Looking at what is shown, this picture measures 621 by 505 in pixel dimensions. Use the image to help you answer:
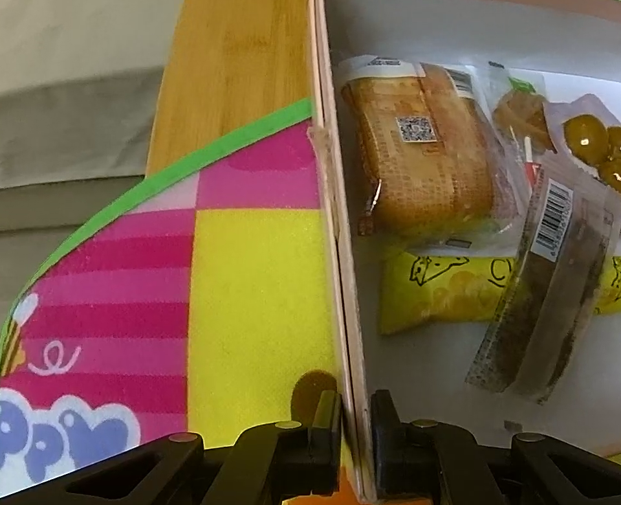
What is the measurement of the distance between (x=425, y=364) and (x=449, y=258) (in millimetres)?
43

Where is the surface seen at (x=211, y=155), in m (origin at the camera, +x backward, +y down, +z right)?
(-0.224, -0.047, -0.048)

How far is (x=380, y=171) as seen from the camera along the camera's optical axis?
180 mm

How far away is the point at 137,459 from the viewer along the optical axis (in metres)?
0.084

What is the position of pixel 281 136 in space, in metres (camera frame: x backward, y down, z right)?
(-0.225, -0.055, -0.014)

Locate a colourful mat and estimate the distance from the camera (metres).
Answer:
(247, 274), 0.208 metres

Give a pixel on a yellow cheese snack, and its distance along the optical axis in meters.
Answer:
(435, 290), 0.184 meters

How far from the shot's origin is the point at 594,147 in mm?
189

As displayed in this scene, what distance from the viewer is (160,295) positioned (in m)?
0.206

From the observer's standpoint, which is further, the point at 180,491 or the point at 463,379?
the point at 463,379

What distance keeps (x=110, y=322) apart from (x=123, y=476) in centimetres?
13.5

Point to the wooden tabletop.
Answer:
[234,54]

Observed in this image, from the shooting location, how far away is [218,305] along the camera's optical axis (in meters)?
0.204

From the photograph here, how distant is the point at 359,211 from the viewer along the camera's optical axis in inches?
7.30

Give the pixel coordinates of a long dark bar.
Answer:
(551,313)

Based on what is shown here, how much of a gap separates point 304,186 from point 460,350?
0.326 ft

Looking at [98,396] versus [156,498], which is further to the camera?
[98,396]

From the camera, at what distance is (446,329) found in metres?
0.182

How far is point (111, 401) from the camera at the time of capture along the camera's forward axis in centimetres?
19.2

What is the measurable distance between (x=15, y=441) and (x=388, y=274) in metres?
0.191
